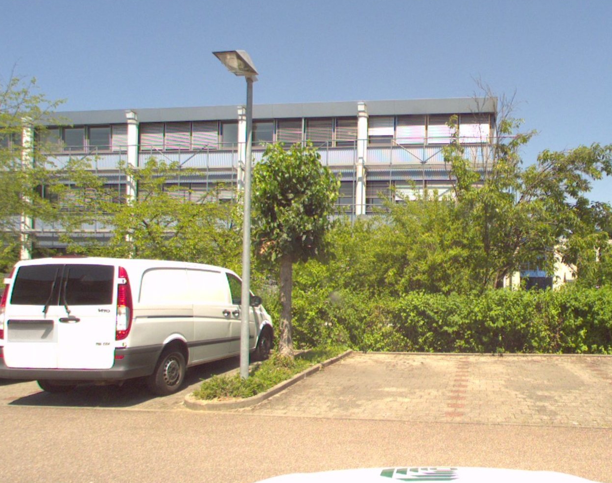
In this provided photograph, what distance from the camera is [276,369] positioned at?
771cm

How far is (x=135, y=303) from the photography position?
6592 millimetres

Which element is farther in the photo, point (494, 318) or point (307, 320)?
point (307, 320)

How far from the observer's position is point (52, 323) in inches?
265

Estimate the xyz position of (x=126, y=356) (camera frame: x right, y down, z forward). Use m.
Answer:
(-2.13, 1.44, 6.45)

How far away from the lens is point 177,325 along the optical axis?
7437 mm

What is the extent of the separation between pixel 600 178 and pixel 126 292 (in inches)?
445

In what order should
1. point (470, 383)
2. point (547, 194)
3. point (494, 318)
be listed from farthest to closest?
point (547, 194) > point (494, 318) > point (470, 383)

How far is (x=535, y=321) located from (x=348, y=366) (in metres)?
4.20

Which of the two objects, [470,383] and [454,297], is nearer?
[470,383]

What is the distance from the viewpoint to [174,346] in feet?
24.6

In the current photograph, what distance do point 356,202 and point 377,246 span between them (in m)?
9.76

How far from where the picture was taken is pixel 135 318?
6516 mm

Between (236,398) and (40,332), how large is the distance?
106 inches

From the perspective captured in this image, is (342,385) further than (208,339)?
No

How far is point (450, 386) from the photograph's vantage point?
658 centimetres

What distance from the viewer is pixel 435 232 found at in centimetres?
1098

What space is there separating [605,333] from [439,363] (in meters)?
4.02

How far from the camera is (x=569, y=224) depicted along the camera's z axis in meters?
11.9

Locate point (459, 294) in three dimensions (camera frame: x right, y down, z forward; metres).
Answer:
(3.80, 1.25, 11.13)

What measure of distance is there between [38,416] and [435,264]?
298 inches

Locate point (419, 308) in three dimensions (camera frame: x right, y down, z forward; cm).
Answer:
(257, 146, 1026)

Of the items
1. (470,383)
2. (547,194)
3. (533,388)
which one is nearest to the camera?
(533,388)
